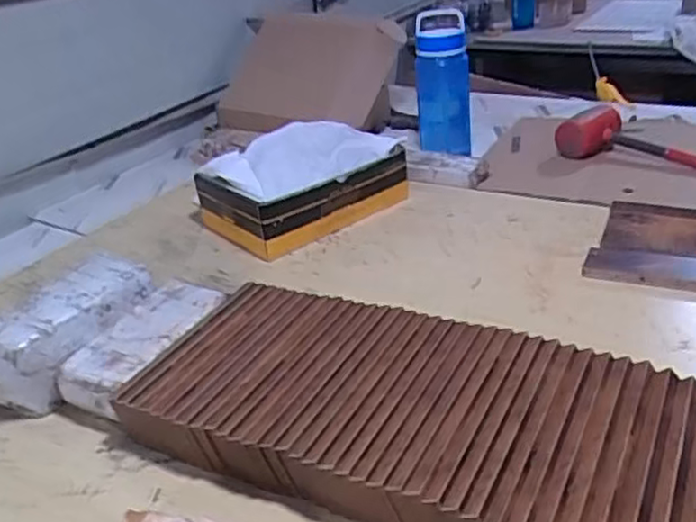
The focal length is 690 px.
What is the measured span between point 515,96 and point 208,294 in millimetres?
1257

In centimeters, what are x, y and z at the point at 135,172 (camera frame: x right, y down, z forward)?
(-51.4, -21.5, 166.4)

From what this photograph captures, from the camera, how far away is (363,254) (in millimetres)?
1093

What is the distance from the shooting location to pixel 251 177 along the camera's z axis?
3.737ft

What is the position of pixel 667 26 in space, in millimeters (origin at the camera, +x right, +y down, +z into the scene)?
(989, -726, 2112)

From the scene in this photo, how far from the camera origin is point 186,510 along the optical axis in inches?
25.77

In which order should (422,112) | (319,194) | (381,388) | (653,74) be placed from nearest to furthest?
(381,388), (319,194), (422,112), (653,74)

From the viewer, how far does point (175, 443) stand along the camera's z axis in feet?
2.28

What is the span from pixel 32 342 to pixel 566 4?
2.24 meters

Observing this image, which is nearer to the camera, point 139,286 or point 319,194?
point 139,286

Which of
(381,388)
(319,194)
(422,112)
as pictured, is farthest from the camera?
(422,112)

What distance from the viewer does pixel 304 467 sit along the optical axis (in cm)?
60.6

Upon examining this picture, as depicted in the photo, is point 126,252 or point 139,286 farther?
point 126,252

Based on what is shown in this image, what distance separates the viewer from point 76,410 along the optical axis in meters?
0.81

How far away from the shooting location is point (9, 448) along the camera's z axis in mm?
758

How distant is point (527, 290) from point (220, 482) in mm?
487

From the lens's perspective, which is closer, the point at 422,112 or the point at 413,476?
the point at 413,476

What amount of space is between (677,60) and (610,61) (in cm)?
26.2

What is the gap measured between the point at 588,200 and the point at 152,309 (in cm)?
73.4

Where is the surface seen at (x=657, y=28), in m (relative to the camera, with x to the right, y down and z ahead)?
(0.976, -0.733, 2.150)

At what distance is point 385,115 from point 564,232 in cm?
106.8

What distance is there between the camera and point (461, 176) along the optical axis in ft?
4.20

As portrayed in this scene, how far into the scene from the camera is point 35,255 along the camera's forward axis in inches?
50.99
